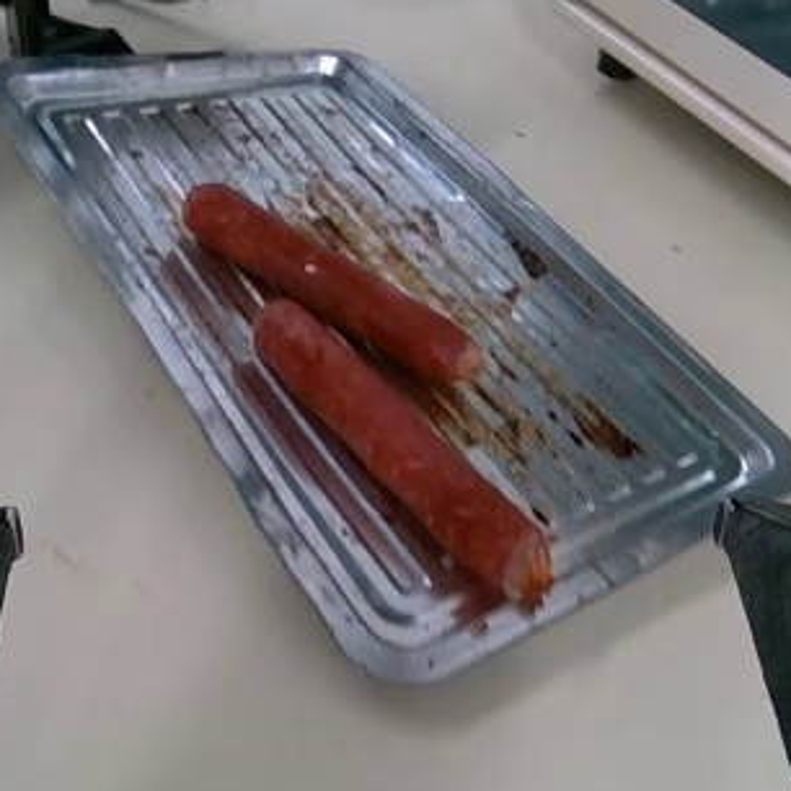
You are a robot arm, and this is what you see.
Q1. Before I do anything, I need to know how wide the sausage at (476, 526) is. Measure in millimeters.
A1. 18

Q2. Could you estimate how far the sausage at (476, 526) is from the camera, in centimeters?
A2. 22.9

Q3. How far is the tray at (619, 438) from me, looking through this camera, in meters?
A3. 0.287

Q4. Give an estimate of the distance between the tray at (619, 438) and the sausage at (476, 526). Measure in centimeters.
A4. 7.8

